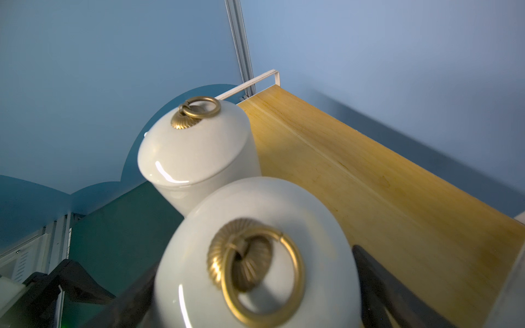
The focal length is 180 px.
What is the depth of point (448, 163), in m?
0.295
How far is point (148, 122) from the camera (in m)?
0.571
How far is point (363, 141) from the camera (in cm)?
18.9
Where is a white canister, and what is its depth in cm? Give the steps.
Position in the image: (197, 152)
Edge pixels: (147, 179), (249, 123)
Apparent span = sqrt((249 - 147)**2 + (179 - 123)**2) = 116 px
True span ~ 6.7 cm
Distance from the camera = focal length * true span / apparent span = 180 * 6.7 / 116 = 10.4 cm
